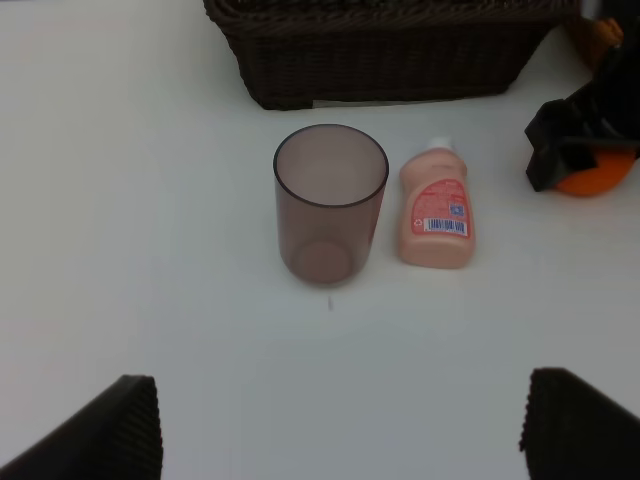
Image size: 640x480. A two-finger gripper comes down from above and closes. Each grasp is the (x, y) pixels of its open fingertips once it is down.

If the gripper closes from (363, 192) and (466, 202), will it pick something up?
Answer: No

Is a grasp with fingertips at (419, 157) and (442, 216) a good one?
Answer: No

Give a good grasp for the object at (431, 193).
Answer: [[393, 196], [472, 198]]

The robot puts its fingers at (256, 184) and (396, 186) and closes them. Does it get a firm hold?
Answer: Yes

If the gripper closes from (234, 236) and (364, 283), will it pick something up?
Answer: No

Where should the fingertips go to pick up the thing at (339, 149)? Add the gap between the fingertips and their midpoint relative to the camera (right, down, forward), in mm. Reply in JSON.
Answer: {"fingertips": [[256, 197], [397, 210]], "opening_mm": 89, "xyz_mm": [1, -26, 385]}

